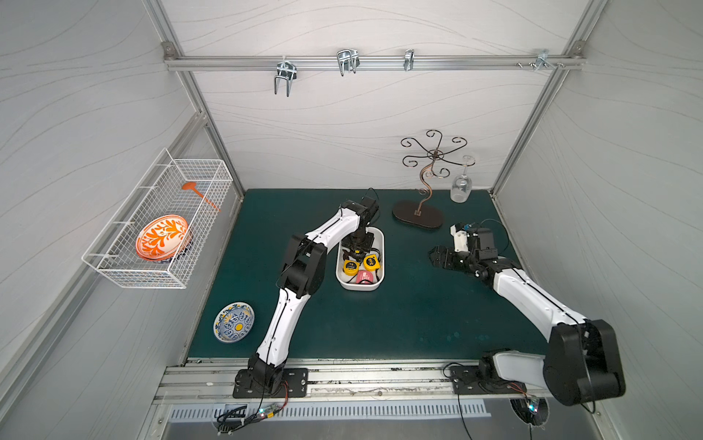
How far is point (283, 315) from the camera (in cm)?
62.7
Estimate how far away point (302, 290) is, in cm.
60.6
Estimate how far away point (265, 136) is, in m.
1.03
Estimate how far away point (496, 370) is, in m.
0.65
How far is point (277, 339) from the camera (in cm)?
63.3
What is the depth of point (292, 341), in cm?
67.7
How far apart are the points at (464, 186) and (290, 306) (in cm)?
70.6
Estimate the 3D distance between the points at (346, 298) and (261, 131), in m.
0.69
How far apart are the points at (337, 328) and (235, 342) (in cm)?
29.6
